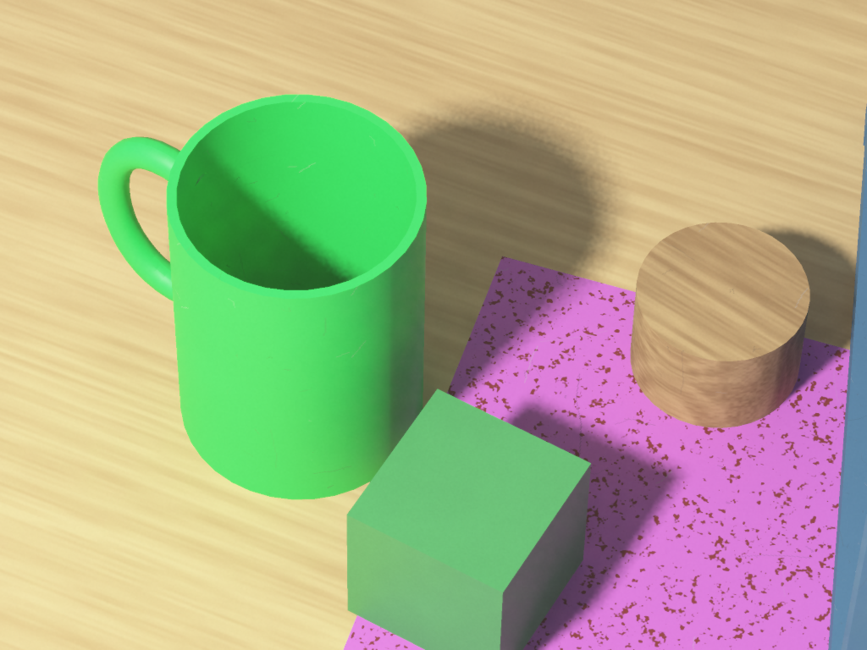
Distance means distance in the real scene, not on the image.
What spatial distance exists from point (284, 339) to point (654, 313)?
0.133 metres

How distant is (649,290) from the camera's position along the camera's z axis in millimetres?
1210

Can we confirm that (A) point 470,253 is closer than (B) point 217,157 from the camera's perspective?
No

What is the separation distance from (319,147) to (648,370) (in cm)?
13.0

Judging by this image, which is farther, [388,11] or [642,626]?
[388,11]

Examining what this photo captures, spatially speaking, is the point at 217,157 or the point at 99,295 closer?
the point at 217,157

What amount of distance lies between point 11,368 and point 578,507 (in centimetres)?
19.9

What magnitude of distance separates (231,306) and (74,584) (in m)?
0.114

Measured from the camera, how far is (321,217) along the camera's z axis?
1.209m

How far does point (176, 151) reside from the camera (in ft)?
3.839

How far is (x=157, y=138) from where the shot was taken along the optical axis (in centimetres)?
129.1

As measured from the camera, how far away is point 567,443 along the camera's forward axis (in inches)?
48.01

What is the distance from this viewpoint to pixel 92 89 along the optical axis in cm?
130.4

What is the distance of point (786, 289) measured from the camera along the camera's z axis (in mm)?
1211

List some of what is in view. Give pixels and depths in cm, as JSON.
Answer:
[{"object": "cylinder", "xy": [719, 324], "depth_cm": 120.3}, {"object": "block", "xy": [466, 531], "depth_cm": 113.5}]

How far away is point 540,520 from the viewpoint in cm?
113.8

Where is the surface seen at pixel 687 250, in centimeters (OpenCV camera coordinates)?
(8.1, -2.4, 122.0)

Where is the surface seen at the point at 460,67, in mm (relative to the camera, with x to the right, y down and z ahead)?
(9, -88, 1312)
